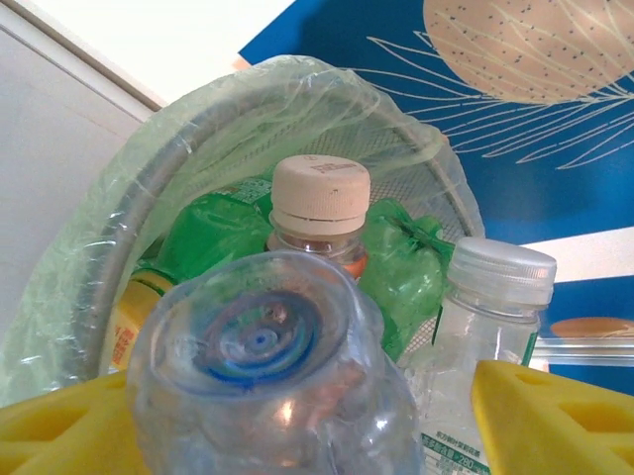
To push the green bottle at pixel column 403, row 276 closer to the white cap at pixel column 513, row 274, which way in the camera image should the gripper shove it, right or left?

right

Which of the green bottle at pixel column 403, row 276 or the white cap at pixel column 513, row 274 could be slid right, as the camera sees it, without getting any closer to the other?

the white cap

